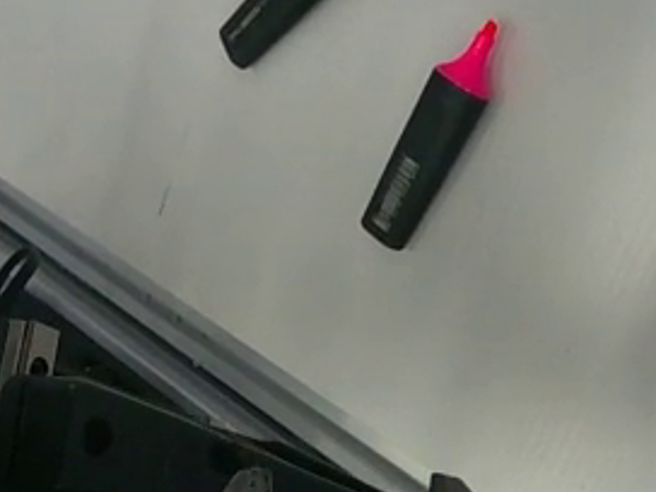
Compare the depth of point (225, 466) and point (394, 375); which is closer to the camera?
point (225, 466)

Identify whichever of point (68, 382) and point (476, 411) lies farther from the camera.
point (476, 411)

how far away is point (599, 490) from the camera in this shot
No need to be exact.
14 inches

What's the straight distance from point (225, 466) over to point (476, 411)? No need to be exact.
8 inches

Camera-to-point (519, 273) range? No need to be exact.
15 inches

